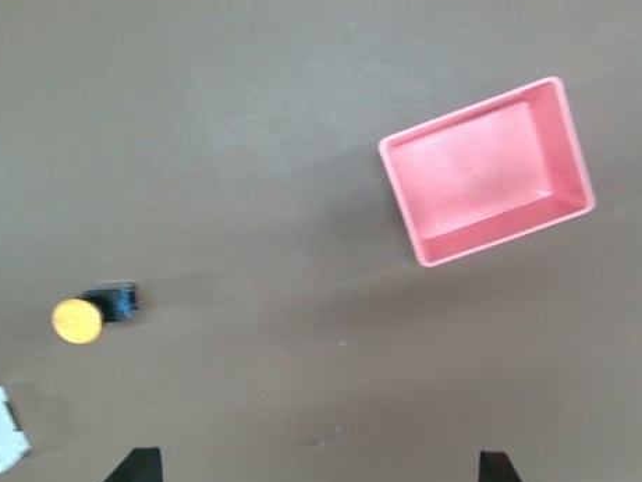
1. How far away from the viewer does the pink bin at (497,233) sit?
Around 0.439 m
